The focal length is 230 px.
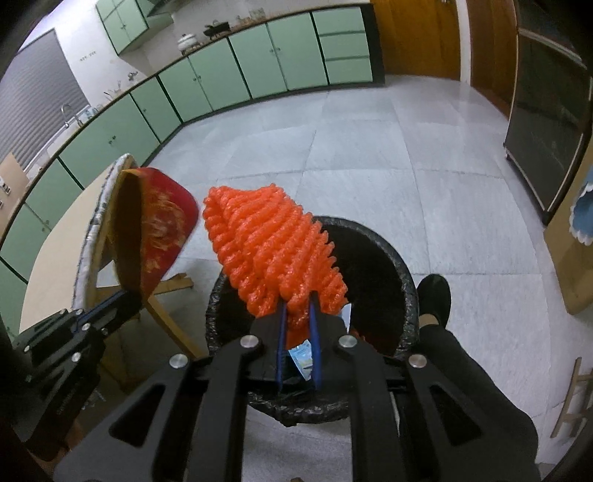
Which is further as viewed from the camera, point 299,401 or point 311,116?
point 311,116

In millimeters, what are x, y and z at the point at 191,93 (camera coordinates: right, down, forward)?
(-1080, -1494, 1740)

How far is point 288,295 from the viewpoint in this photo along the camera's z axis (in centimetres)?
10.2

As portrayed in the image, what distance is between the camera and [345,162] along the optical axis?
0.954 metres

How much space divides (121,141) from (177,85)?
823mm

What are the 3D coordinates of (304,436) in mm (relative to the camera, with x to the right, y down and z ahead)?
(15, 496, 421)

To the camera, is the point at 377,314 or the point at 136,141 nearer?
the point at 377,314

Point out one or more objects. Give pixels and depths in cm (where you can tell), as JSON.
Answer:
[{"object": "blue-and-white wrapper", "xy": [302, 360]}, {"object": "round wooden table", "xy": [56, 260]}, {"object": "bin", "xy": [400, 267], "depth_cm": 31.3}, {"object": "orange foam net", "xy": [271, 245]}, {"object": "bowl", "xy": [163, 230]}]

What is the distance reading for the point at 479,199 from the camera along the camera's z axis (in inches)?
26.26

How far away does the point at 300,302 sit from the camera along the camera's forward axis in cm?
10.3

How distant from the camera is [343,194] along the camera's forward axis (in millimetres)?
844

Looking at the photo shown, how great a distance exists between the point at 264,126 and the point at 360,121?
25.70 inches

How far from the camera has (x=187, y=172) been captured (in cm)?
132.0

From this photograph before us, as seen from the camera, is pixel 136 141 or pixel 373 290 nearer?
pixel 373 290

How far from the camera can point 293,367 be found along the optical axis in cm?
45.0

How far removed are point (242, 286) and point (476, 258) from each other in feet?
2.411

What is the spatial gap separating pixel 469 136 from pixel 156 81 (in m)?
2.720

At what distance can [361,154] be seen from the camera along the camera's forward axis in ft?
3.167
